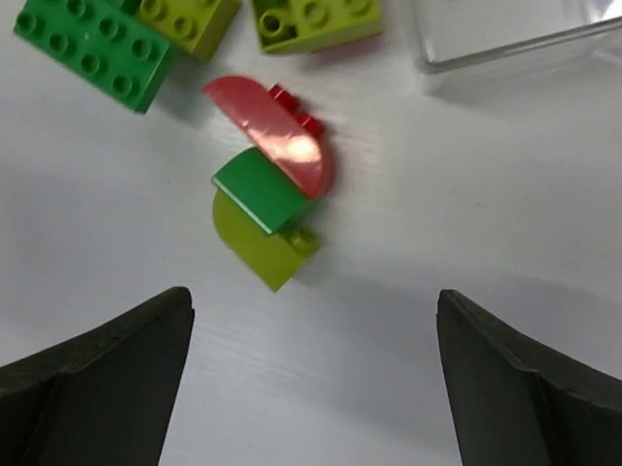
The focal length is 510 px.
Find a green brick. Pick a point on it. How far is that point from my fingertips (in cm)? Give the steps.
Where the fingertips would meet: at (312, 300), depth: about 14.9 cm
Green brick: at (120, 56), depth: about 20.1 cm
Ahead = object depth - fingertip depth = 20.1 - 14.9 = 5.2 cm
Right of the fingertips: about -7.9 cm
Down from the fingertips: about -9.0 cm
Distance = sqrt(ahead^2 + right^2 + down^2) = sqrt(5.2^2 + (-7.9)^2 + (-9.0)^2) = 13.1 cm
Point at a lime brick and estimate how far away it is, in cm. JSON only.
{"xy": [186, 4], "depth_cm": 21.4}
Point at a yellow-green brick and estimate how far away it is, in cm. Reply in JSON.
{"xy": [275, 257], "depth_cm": 20.8}
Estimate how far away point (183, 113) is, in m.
0.24
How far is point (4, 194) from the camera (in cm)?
25.8
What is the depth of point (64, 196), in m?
0.25
